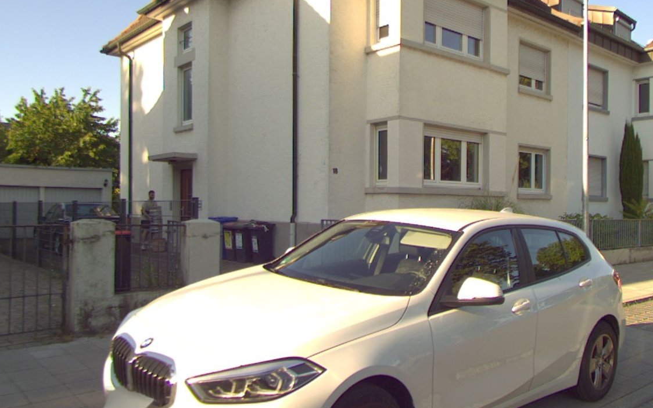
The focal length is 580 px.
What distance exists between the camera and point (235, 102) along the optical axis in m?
15.3

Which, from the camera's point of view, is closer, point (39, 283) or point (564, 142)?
point (39, 283)

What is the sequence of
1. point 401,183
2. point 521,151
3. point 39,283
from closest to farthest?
point 39,283, point 401,183, point 521,151

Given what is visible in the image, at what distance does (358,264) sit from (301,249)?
72 centimetres

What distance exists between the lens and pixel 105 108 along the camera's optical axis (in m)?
35.8

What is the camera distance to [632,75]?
869 inches

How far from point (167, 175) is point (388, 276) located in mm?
13238

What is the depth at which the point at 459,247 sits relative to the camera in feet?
11.4

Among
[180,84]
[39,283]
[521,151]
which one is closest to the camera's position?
[39,283]

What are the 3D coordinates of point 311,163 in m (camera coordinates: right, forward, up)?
(-0.33, 12.79, 0.85)

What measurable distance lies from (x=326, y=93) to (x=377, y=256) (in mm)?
7873

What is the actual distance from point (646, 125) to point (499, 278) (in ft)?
69.4

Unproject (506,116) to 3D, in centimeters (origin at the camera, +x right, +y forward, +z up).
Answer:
(465, 1483, 218)

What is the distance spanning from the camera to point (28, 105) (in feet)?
104

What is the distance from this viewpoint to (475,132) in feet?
46.8

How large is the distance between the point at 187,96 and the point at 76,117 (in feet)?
60.9

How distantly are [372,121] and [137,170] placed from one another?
10499 mm

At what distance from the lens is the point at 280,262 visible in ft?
14.4

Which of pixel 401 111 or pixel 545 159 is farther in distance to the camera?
pixel 545 159

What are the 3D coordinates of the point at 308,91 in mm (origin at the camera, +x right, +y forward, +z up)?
(-381, 12831, 2399)

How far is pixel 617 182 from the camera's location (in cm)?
2126

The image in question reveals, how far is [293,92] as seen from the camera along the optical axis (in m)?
13.2

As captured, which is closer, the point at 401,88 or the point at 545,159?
the point at 401,88
